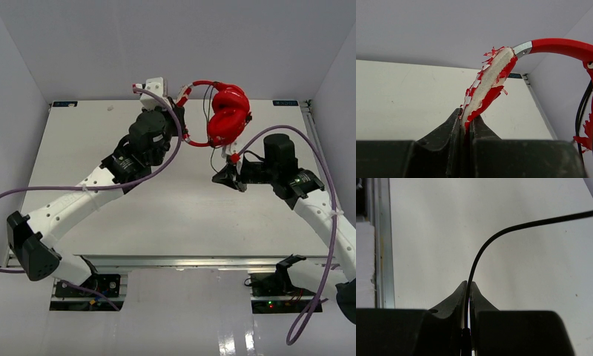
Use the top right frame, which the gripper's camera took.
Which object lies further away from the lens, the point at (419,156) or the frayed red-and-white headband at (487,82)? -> frayed red-and-white headband at (487,82)
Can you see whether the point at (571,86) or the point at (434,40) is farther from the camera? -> point at (571,86)
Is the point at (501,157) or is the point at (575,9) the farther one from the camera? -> point at (575,9)
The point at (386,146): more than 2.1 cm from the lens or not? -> Yes
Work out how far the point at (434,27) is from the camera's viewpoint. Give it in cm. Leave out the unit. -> 54.6
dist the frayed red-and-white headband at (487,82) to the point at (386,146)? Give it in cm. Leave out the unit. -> 8.5
